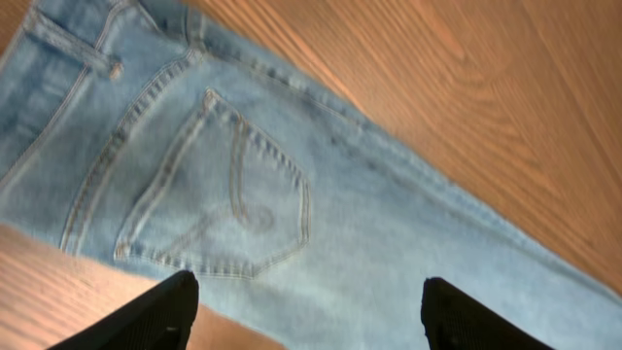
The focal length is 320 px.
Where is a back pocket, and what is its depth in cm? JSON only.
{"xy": [217, 223], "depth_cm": 29.0}
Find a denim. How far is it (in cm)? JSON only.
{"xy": [190, 161], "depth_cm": 27.3}
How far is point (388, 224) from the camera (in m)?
0.35
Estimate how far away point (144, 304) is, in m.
0.07
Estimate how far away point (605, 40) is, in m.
0.39
